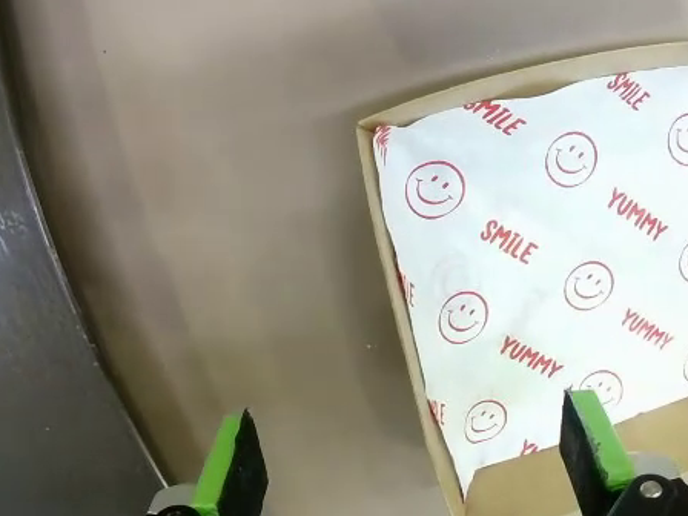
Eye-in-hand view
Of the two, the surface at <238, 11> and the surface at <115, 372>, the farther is the surface at <115, 372>.
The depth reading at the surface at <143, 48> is 15.8 centimetres.
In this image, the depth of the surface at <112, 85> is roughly 16.1 centimetres.
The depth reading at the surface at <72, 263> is 17.9 centimetres.
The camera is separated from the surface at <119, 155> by 16.8 centimetres.
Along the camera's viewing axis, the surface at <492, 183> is 16.3 centimetres out.
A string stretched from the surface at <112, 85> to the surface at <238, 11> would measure 4.7 centimetres.
